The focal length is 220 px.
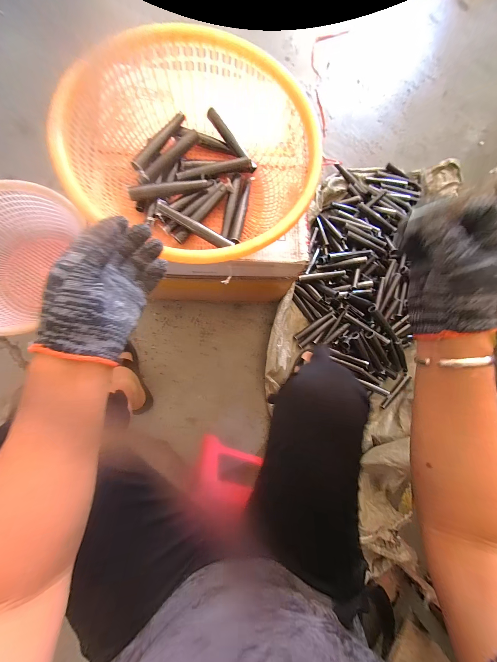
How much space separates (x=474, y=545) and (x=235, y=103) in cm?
71.3

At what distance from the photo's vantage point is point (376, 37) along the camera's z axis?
0.904m

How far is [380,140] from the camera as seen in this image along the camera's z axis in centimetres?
87.1

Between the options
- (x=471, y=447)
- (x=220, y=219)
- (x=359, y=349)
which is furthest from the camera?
(x=359, y=349)

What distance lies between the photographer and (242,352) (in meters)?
0.726

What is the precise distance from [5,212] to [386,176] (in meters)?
1.245

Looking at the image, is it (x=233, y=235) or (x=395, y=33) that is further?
(x=395, y=33)

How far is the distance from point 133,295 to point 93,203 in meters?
0.209

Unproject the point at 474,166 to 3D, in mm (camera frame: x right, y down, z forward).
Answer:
(919, -671, 909)

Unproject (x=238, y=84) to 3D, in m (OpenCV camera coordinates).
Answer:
(-0.019, -0.460, 0.416)

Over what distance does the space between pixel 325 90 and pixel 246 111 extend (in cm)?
74.1

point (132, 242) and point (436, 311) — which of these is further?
point (132, 242)

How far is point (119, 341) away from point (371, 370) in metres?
0.731

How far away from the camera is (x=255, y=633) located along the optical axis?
0.177 metres

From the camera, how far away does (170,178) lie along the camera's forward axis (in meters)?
0.440

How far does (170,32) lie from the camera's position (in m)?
0.367

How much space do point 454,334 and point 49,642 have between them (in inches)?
16.12

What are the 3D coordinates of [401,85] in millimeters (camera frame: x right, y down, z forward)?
(620, -993, 903)

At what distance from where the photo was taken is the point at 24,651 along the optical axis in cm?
15.5

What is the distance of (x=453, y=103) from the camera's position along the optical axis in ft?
3.077

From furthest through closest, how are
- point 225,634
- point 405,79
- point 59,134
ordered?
1. point 405,79
2. point 59,134
3. point 225,634

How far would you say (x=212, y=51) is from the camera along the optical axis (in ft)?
1.275
